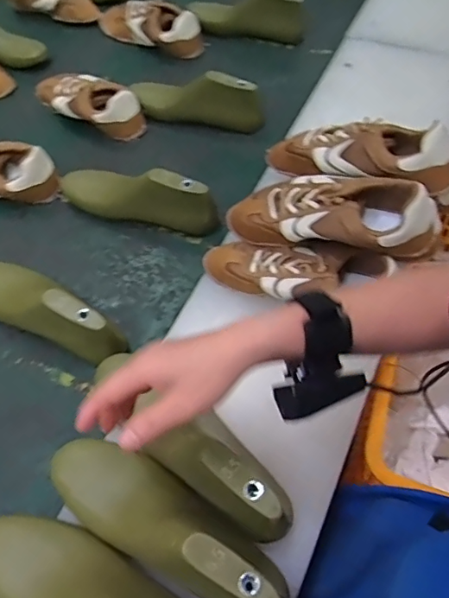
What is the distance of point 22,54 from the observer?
1.056 m

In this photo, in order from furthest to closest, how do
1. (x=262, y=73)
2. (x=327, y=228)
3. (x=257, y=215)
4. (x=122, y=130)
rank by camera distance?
(x=262, y=73)
(x=122, y=130)
(x=257, y=215)
(x=327, y=228)

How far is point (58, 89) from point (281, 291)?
637 millimetres

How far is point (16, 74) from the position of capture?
3.388ft

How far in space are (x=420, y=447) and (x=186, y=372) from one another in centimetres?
72.9

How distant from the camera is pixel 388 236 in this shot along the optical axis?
552 millimetres

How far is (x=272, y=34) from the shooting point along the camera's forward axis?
1068 millimetres

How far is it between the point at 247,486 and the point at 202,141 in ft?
2.126

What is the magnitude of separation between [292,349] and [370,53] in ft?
2.543

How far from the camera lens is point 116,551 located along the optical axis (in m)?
0.478

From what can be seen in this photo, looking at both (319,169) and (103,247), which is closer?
(319,169)

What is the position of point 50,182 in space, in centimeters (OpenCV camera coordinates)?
(-28.4, -18.9, 82.3)

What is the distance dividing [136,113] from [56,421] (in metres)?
0.539

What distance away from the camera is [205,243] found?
767 mm

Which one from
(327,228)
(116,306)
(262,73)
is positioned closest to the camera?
(327,228)

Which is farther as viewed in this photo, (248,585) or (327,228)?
(327,228)

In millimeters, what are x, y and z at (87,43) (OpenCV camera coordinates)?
(-327, -610, 1201)

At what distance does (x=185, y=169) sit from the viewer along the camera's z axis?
0.927 metres

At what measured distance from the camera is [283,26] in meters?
1.039

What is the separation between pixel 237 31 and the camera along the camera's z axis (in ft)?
3.577

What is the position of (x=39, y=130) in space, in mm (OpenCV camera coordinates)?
(-387, -351, 1053)

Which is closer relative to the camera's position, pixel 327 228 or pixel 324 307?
pixel 324 307

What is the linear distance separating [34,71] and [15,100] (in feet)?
0.242
